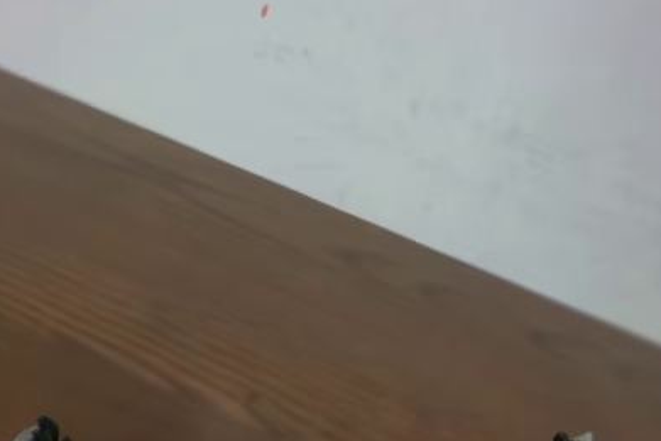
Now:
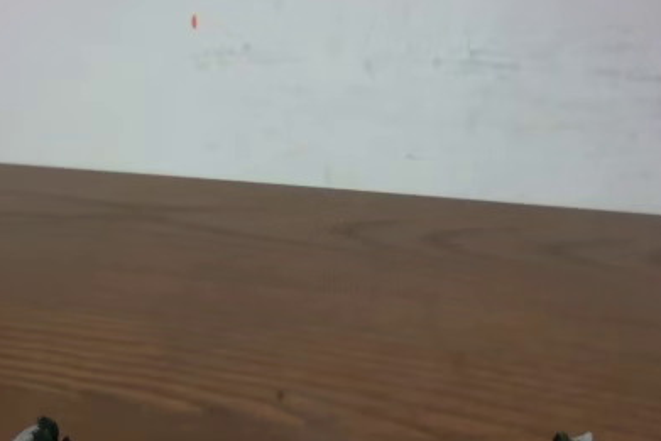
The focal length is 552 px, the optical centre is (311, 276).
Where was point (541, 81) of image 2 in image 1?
[566, 178]
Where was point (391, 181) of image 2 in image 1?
[399, 223]
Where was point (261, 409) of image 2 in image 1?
[228, 405]
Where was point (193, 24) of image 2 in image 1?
[262, 13]
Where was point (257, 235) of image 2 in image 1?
[261, 234]
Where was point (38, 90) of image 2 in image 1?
[89, 23]
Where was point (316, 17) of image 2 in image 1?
[382, 49]
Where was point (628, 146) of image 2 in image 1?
[623, 262]
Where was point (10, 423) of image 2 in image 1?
out of view
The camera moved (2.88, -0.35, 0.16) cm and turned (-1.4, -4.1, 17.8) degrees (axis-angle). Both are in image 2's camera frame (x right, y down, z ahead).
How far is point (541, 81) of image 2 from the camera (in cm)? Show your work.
In image 1: (566, 178)
Lens distortion: small
Without the rotation = (566, 178) rotated by (1.4, 4.1, -17.8) degrees = (570, 78)
Shift in x = 570 - 541 = 29 px
Pixels from centre = 570 - 311 = 259 px
Depth = (focal length · move right - pixels from centre · move ahead) / shift = (552 · 2.88 - 259 · 0.16) / 29 = (1589.76 - 41.44) / 29 = 1548.32 / 29 = 53.4 cm
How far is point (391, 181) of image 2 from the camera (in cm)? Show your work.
In image 1: (399, 223)
Lens distortion: small
Without the rotation = (399, 223) rotated by (1.4, 4.1, -17.8) degrees = (417, 178)
Shift in x = 417 - 391 = 26 px
Pixels from centre = 417 - 311 = 106 px
Depth = (focal length · move right - pixels from centre · move ahead) / shift = (552 · 2.88 - 106 · 0.16) / 26 = (1589.76 - 16.96) / 26 = 1572.8 / 26 = 60.5 cm
